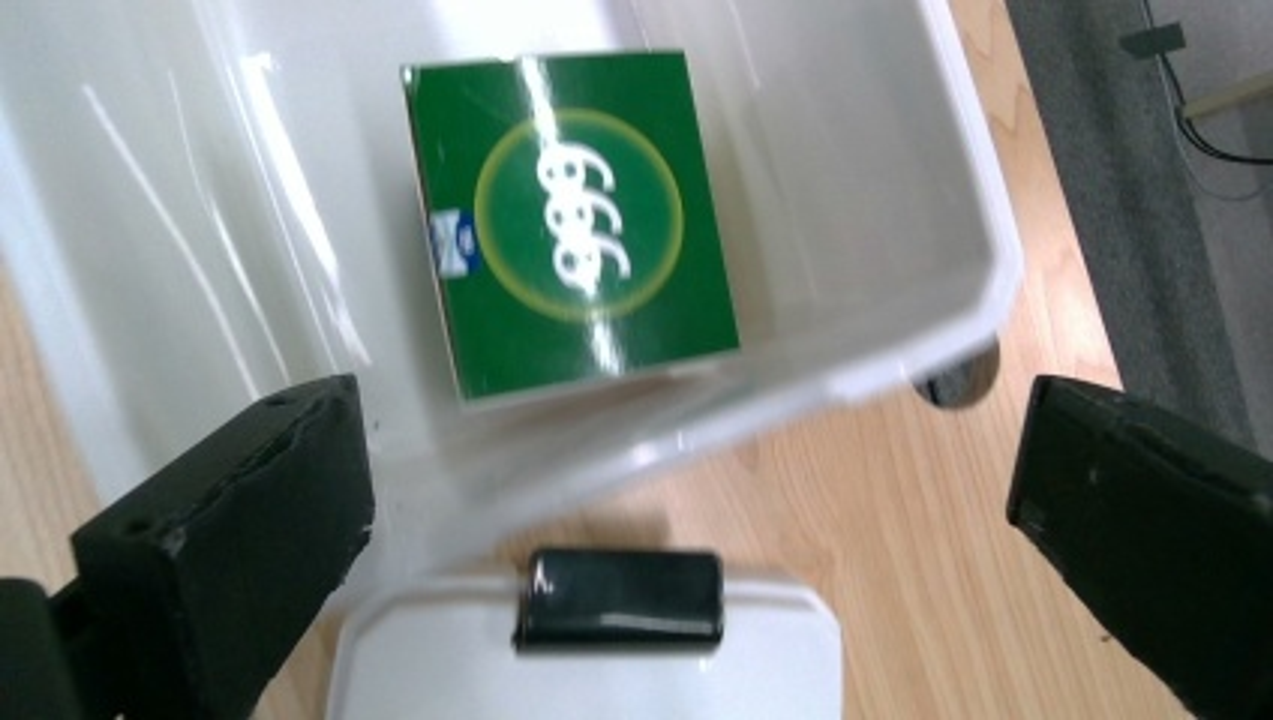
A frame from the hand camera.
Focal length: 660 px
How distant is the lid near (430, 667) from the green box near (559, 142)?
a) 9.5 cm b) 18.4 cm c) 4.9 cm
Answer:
b)
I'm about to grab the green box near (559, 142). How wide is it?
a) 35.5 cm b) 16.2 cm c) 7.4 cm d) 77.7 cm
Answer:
c)
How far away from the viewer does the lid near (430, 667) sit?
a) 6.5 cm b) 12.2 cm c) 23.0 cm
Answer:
c)
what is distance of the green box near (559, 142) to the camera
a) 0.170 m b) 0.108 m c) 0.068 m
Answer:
a)
